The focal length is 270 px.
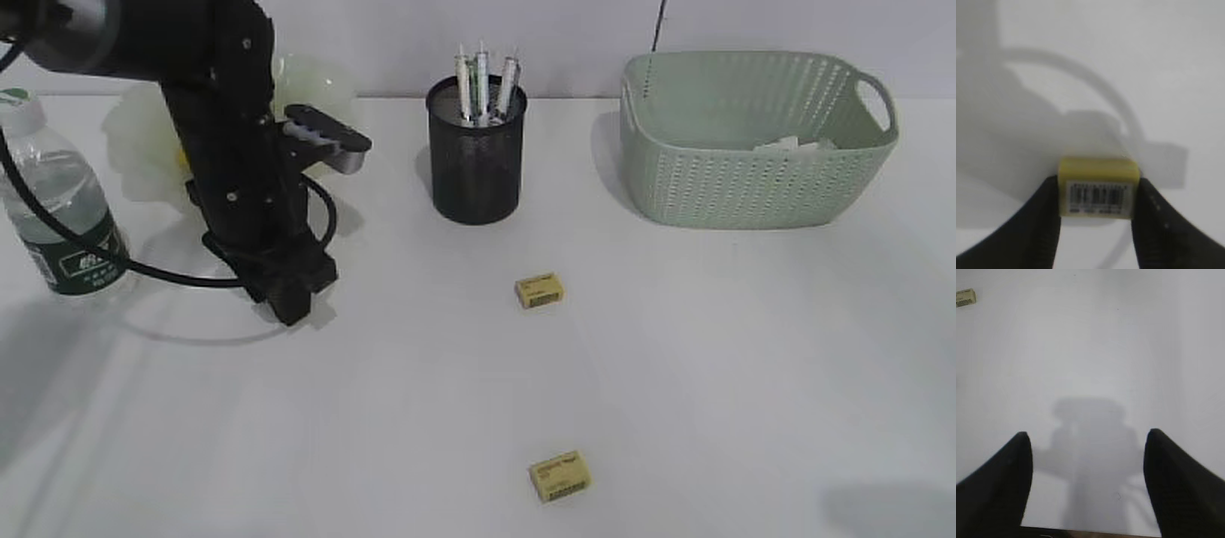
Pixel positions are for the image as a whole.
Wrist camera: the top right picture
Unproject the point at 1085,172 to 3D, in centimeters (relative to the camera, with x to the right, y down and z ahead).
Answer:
(-0.2, 1.5, 11.0)

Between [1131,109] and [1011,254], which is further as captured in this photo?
[1131,109]

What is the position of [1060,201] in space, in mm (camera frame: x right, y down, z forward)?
(-12, 27, 111)

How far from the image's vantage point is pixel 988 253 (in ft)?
0.220

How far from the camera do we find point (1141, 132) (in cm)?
11.2

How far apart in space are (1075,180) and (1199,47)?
68 millimetres

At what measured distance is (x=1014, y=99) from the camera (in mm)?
106

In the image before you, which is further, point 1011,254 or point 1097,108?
point 1097,108

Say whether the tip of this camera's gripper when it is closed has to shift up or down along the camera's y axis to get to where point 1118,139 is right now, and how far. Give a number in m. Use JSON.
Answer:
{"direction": "up", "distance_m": 0.029}

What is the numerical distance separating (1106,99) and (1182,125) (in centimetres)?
3.3

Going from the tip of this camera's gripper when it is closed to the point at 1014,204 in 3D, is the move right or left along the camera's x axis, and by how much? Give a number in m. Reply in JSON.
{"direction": "left", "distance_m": 0.036}

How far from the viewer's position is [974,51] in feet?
0.323

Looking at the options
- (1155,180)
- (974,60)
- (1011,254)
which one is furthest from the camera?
(1155,180)

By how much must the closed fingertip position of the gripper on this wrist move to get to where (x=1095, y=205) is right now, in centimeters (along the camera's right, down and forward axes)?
(-0.1, -0.3, -1.1)

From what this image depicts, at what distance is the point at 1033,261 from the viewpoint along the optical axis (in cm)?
7.3

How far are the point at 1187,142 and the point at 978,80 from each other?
0.086 meters

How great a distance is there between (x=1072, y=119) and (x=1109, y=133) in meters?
0.016

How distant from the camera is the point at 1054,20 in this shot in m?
0.095

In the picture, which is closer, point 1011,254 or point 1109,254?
point 1011,254

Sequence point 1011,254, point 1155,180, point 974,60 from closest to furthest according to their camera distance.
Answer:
point 1011,254
point 974,60
point 1155,180

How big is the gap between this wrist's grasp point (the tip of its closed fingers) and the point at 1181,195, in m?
0.038

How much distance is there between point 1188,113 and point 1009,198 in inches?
3.31

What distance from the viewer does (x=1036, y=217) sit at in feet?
0.283

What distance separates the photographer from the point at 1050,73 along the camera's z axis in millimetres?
102

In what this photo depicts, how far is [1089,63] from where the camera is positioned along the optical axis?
101 mm

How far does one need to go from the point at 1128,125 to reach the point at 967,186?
7.3 cm

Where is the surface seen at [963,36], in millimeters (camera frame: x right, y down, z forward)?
(-45, -35, 96)
